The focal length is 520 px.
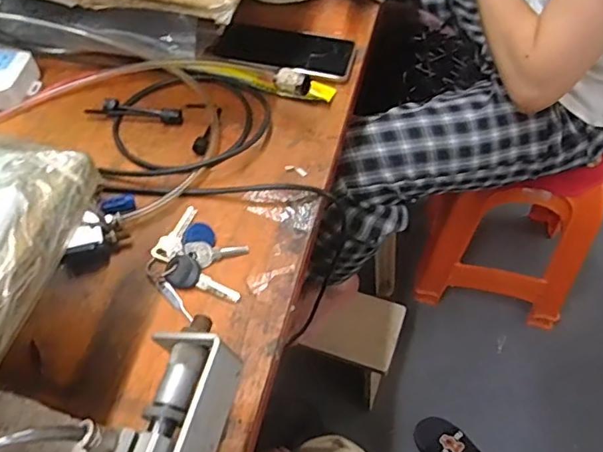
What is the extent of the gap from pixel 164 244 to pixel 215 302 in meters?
0.075

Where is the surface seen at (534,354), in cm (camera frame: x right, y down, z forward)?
(54.1, 29.9, 116.5)

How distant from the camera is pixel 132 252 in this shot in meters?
0.476

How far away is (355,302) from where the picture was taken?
1.004m

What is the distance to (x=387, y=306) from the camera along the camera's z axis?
1.017 metres

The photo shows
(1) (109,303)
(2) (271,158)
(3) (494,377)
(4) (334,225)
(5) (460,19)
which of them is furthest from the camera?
(3) (494,377)

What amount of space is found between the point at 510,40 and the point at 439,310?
718 mm

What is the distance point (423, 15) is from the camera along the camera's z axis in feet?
3.333

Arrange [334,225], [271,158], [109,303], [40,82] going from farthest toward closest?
[334,225], [40,82], [271,158], [109,303]

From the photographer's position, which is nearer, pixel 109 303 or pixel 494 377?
pixel 109 303

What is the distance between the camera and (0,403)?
35.6 centimetres

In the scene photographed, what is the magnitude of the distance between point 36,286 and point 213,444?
0.140 metres

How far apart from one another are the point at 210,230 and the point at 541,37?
0.431 meters

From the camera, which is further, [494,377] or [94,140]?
[494,377]

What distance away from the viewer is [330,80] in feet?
2.013

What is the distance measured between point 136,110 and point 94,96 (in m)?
0.055

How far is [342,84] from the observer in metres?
0.613

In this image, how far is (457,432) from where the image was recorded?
102.1 cm

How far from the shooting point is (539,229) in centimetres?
139.9

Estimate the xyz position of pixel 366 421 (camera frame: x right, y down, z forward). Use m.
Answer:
(0.137, 0.408, 1.067)

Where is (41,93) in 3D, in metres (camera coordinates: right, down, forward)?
(-0.287, -0.146, 0.611)

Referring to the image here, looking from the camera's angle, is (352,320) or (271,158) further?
(352,320)

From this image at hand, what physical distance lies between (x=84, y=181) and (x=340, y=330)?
69.6 cm
